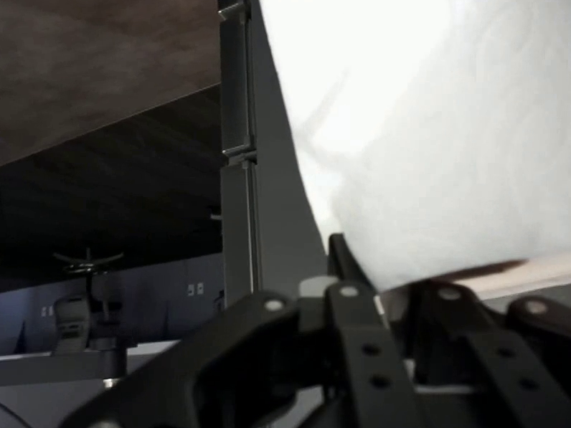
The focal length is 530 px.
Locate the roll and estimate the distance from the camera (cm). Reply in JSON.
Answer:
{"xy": [477, 122], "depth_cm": 12.1}

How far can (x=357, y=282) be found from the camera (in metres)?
0.136

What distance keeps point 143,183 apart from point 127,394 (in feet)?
10.800

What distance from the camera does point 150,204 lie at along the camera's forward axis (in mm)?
3608

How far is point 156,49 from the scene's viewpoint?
79.22 inches

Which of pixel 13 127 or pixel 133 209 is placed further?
pixel 133 209

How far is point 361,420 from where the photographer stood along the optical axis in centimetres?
7.7

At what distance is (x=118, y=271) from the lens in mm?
5188

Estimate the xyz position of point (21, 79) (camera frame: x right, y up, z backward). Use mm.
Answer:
(-1054, 539, -2084)

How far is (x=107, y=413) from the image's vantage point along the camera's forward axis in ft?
0.286

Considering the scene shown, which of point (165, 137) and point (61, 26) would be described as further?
point (165, 137)

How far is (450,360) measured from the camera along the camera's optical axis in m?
0.111

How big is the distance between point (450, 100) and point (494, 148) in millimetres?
15

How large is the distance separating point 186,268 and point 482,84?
202.70 inches

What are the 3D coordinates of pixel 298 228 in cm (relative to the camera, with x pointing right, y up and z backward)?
(1.8, -2.0, -73.1)

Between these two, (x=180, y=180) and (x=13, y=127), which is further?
(x=180, y=180)

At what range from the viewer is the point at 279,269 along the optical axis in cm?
73.4

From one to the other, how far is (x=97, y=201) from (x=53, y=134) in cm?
98.0
